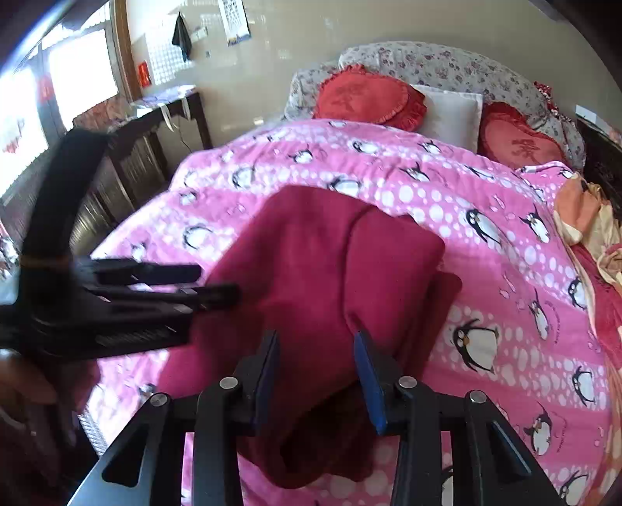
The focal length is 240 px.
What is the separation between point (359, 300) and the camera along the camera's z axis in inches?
5.96

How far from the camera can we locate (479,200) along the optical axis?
25.2 cm

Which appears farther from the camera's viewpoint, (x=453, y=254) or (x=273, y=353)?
(x=453, y=254)

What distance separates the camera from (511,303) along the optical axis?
0.182m

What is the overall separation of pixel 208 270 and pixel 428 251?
9.76 inches

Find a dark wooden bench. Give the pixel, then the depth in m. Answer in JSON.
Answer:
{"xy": [132, 131], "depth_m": 0.951}

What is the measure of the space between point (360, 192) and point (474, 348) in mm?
231

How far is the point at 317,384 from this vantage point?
11.5cm

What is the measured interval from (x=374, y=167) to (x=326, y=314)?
0.251 metres

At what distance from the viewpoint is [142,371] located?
0.203m

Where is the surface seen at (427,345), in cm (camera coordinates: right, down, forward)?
(8.2, 4.9, 15.3)

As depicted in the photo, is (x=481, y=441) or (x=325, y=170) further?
(x=325, y=170)

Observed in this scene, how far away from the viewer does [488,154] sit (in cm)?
57.3

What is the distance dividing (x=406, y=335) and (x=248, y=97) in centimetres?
167.3

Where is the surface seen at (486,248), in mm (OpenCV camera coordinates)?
(188, -30, 209)

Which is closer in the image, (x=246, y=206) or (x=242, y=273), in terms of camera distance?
(x=242, y=273)

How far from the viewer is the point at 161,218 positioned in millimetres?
363

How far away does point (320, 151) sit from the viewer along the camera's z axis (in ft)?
1.200
